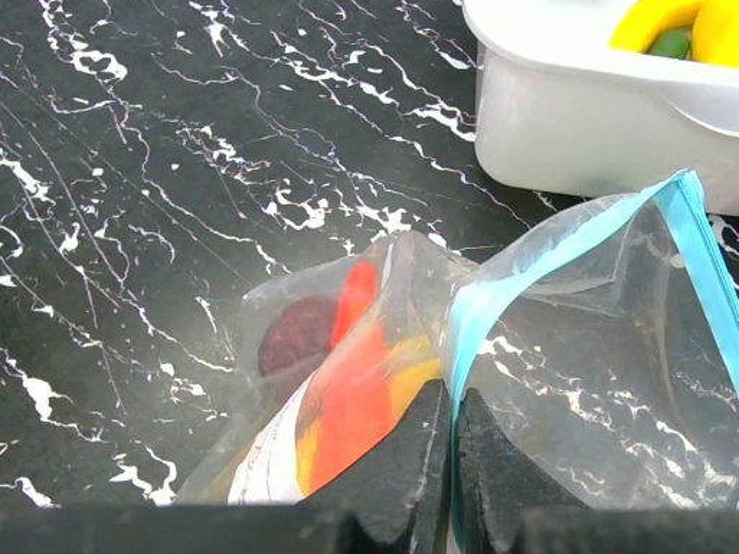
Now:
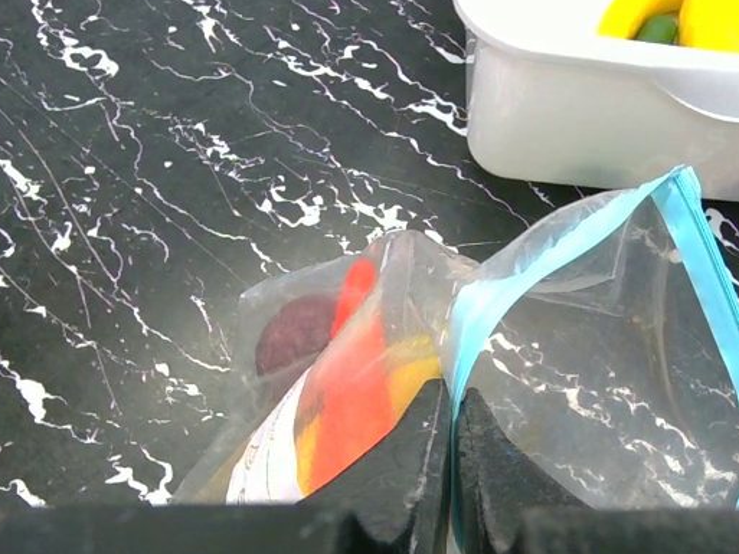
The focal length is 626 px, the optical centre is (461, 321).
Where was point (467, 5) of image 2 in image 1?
[476, 15]
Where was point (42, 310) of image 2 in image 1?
[49, 309]
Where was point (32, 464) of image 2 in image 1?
[38, 462]
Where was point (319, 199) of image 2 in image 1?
[324, 202]
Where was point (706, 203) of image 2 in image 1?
[712, 213]
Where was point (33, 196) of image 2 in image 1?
[42, 197]
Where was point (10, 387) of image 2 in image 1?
[17, 386]
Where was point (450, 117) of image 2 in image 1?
[454, 122]
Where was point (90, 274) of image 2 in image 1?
[96, 274]
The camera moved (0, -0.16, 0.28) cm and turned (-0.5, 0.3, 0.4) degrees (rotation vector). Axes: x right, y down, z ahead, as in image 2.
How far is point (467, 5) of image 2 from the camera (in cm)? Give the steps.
Same point in image 1: (476, 15)
Lens distortion: small
Corrected for the turn = (476, 15) rotated by (0.5, -0.3, -0.4) degrees = (471, 8)
Disparity in x = 471 - 467 = 4 px, too small to triangulate
Depth ≈ 30.6 cm
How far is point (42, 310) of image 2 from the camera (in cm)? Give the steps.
Same point in image 1: (49, 309)
Lens distortion: small
Corrected for the turn = (49, 309) rotated by (0.5, -0.3, -0.4) degrees = (44, 306)
Disparity in y = 306 - 310 = -4 px, too small to triangulate
Depth ≈ 36.0 cm
